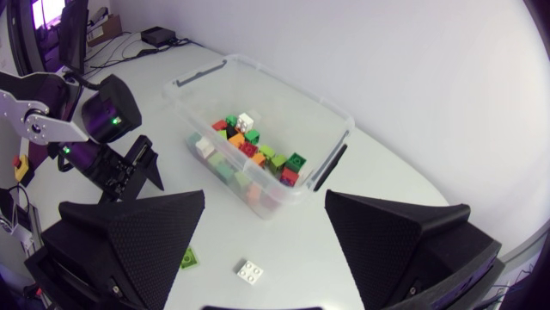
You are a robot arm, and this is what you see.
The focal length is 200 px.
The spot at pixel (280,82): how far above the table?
Measured up from the table, the spot at pixel (280,82) is at 16.4 centimeters.
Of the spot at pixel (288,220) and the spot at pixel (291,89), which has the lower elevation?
Of the spot at pixel (288,220) and the spot at pixel (291,89), the spot at pixel (288,220) is lower.
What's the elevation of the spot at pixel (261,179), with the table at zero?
Measured up from the table, the spot at pixel (261,179) is at 17.2 centimeters.
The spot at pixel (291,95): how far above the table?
The spot at pixel (291,95) is 15.1 centimeters above the table.
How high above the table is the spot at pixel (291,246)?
The spot at pixel (291,246) is 0.0 centimeters above the table.
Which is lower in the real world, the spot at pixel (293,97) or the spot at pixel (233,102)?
Of the spot at pixel (293,97) and the spot at pixel (233,102), the spot at pixel (233,102) is lower.
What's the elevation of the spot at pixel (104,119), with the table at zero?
Relative to the table, the height of the spot at pixel (104,119) is 23.4 centimeters.
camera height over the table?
The camera is 35.4 centimeters above the table.
